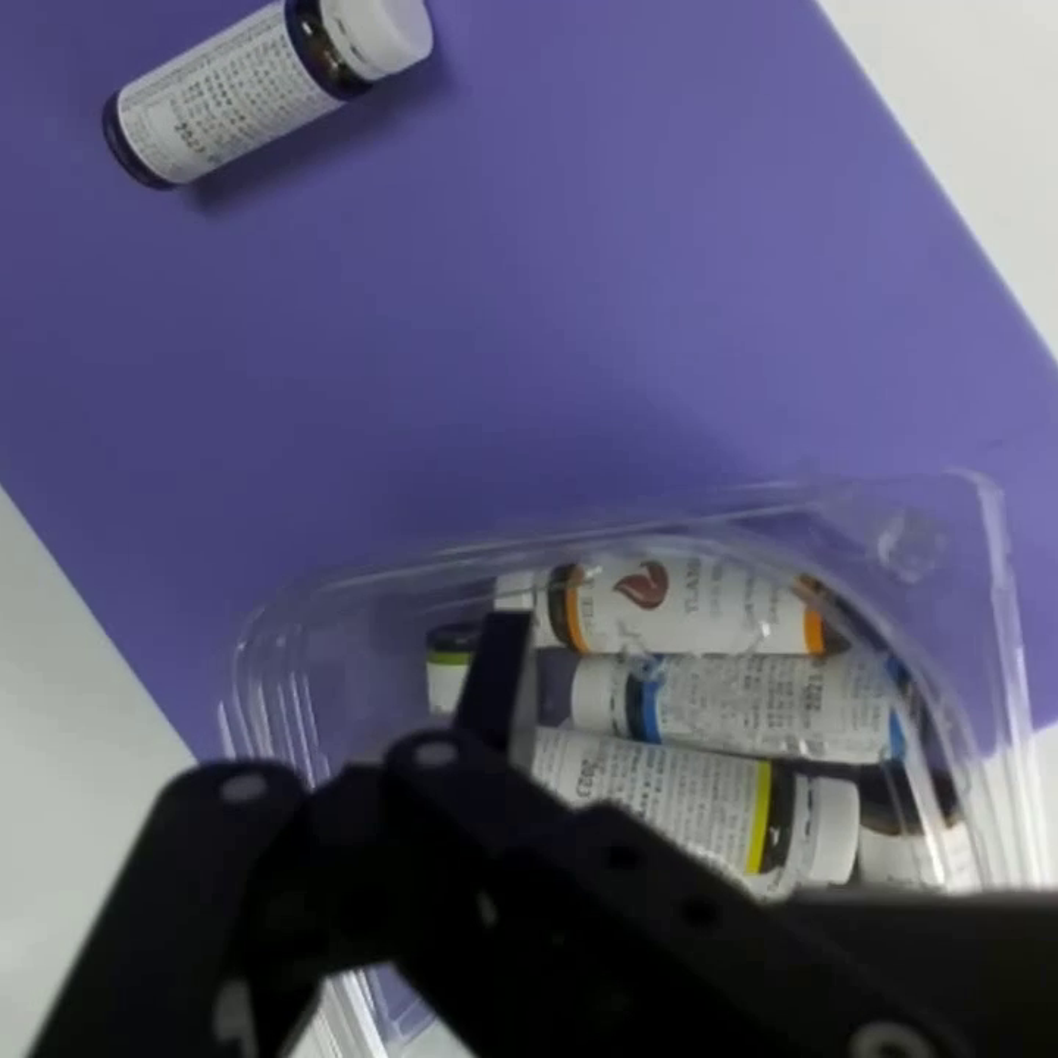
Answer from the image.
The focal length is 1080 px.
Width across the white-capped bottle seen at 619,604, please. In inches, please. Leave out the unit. 0.9
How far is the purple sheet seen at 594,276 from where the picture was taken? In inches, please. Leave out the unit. 9.8
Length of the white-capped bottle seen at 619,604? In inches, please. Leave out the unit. 2.9
